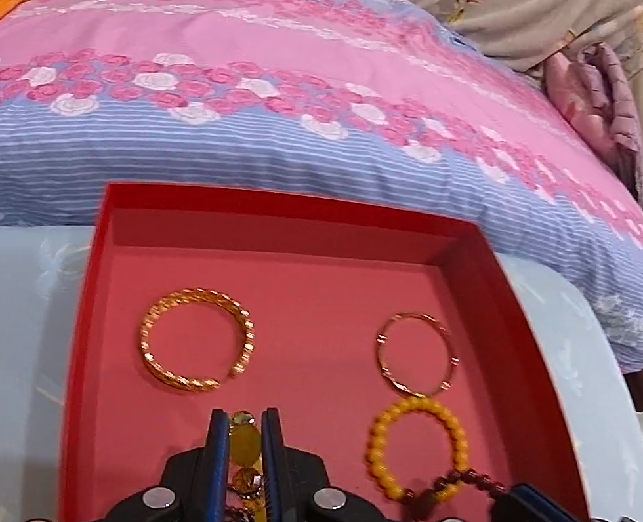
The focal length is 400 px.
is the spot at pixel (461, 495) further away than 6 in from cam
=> Yes
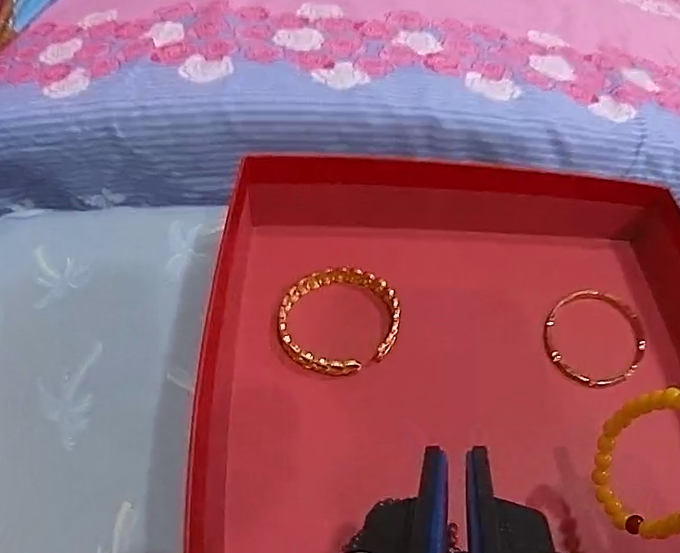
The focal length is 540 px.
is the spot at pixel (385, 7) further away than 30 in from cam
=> No
